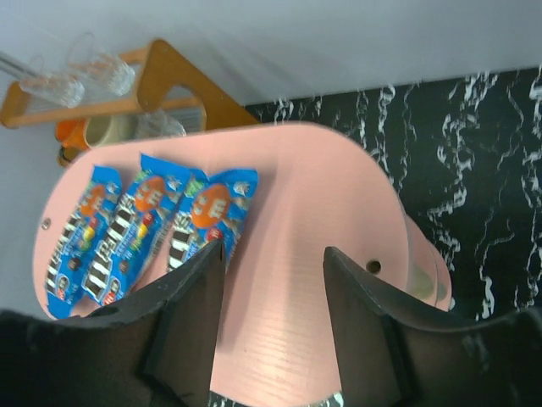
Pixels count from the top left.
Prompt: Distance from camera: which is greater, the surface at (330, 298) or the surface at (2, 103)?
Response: surface at (2, 103)

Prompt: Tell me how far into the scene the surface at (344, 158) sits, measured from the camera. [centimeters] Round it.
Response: 20

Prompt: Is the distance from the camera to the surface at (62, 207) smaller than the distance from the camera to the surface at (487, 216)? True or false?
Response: true

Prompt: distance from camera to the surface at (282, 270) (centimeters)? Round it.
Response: 20

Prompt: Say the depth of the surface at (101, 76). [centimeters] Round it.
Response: 47

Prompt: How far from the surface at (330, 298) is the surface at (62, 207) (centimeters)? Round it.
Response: 35

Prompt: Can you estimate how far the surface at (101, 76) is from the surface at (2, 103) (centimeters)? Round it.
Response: 45

